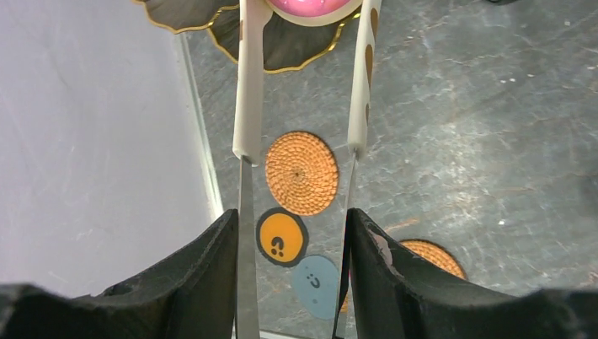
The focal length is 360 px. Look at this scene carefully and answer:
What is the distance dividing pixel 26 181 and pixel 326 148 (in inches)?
13.77

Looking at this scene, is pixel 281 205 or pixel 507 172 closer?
pixel 507 172

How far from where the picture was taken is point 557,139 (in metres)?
0.309

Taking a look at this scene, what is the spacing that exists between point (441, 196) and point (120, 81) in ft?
1.511

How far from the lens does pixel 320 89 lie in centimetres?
42.5

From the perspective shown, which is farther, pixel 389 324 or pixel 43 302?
pixel 389 324

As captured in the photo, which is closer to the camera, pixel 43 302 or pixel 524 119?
pixel 43 302

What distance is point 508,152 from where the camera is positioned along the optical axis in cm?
33.2

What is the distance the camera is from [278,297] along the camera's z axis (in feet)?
1.718

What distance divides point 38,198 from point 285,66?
0.329 meters

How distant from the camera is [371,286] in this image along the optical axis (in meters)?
0.097

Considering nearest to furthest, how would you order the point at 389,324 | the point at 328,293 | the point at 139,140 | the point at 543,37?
the point at 389,324
the point at 543,37
the point at 328,293
the point at 139,140

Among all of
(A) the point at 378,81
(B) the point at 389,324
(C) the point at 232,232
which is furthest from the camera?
(A) the point at 378,81

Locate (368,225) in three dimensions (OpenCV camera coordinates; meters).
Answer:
(0.022, 0.018, 0.117)

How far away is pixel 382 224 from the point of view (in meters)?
0.413

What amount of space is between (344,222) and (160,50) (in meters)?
0.404

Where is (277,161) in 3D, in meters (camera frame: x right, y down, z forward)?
(-0.028, -0.010, 0.472)

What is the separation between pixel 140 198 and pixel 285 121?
9.93 inches

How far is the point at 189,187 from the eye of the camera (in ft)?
2.003

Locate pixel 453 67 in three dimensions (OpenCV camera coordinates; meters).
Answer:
(0.146, -0.096, 0.343)

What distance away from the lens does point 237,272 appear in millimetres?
126

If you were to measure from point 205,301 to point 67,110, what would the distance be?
47.9 cm

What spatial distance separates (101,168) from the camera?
1.614ft
